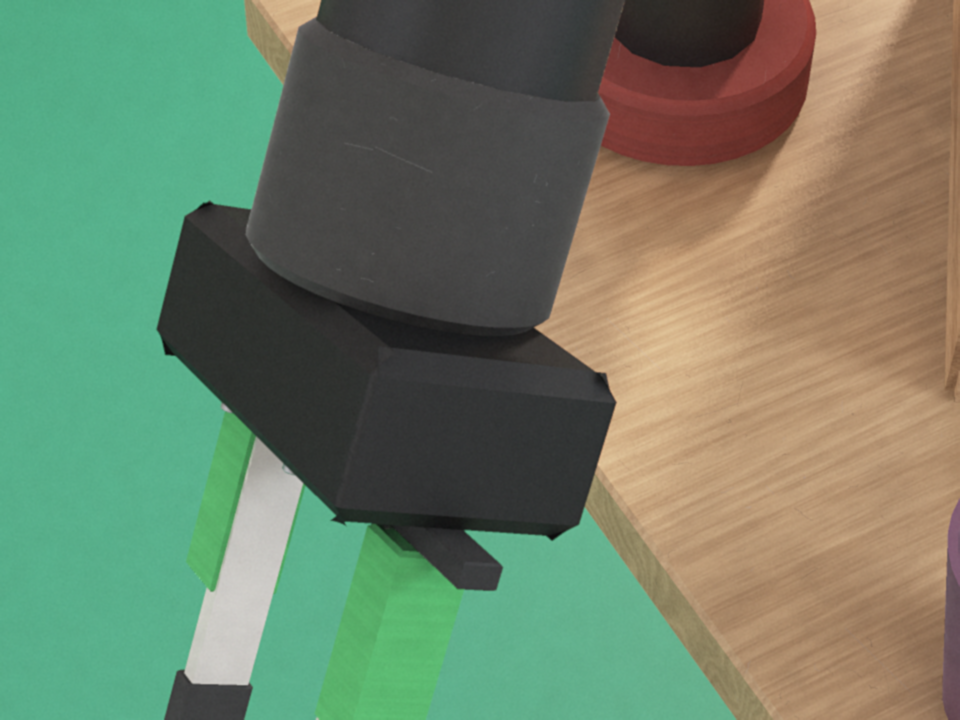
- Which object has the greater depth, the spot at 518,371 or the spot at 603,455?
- My answer is the spot at 603,455.
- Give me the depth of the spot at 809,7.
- 91.5 centimeters or so.
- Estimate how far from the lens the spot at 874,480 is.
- The camera is 80.9 centimeters from the spot at 874,480.
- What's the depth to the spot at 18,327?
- Its depth is about 165.2 centimeters.
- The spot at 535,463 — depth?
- 47.2 centimeters.
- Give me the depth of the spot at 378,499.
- The depth is 45.7 centimeters.
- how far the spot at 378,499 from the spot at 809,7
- Best guess: 50.9 centimeters.
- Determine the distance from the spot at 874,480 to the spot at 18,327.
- Straight line: 96.3 centimeters.
